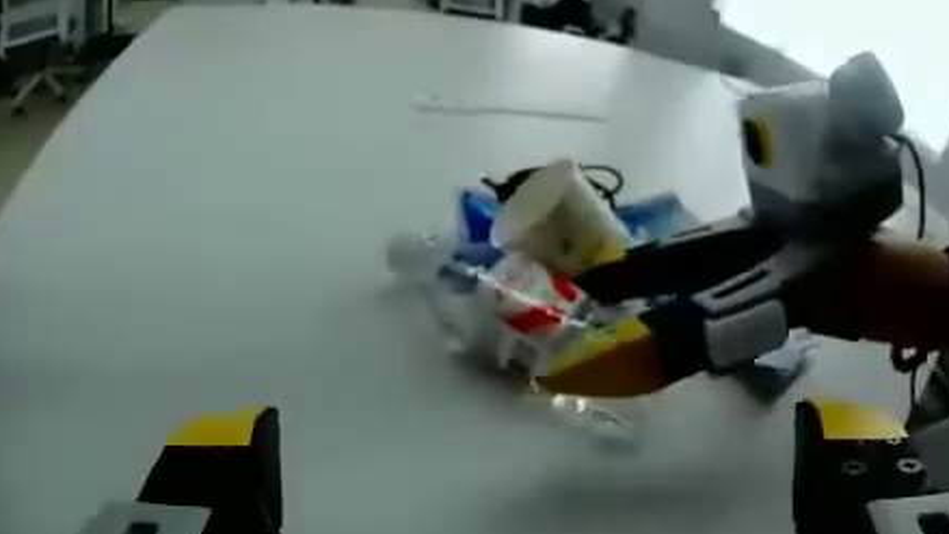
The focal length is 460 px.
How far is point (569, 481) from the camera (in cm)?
20.4
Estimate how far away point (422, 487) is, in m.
0.182
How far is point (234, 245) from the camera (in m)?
0.266
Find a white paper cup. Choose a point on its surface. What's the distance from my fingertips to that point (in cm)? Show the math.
Where the fingertips would meet: pixel (515, 395), depth ≈ 12.4 cm
White paper cup: pixel (556, 219), depth ≈ 25.4 cm
Ahead = object depth - fingertip depth = 25.4 - 12.4 = 13.0 cm
Right of the fingertips ≈ 2.0 cm
Down from the fingertips ≈ -5.0 cm
Straight-line distance = √(ahead² + right² + down²) = √(13.0² + 2.0² + (-5.0)²) = 14.1 cm
